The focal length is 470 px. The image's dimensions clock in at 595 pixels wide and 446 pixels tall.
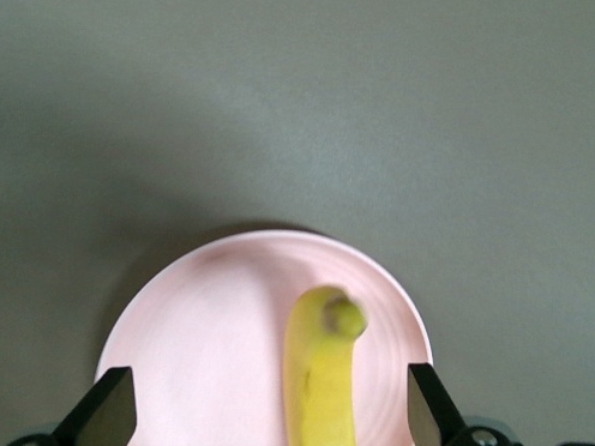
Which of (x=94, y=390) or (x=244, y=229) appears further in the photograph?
(x=244, y=229)

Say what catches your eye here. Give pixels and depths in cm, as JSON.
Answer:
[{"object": "yellow banana", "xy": [324, 398], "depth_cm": 23.8}, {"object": "pale pink plate", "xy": [203, 362], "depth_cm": 28.1}]

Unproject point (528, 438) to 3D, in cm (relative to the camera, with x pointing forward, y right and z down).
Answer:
(33.0, 16.4, 15.3)

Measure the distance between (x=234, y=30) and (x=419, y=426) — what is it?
0.724 ft

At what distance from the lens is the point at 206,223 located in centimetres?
27.4

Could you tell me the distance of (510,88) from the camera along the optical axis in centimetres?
28.9

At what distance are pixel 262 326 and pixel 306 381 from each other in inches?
2.13

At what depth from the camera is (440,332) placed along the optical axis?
308mm

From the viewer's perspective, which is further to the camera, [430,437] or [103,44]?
[103,44]

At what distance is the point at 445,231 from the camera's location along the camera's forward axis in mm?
297

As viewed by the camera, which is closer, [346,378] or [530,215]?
[346,378]

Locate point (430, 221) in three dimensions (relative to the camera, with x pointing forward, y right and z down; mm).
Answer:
(295, 84, -1)

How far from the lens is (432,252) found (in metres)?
0.298

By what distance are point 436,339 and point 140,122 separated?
0.751 ft

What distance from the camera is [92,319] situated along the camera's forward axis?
0.895 feet

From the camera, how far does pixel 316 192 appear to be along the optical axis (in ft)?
0.922

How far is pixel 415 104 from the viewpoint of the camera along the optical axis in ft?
0.925

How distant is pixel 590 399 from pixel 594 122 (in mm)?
197
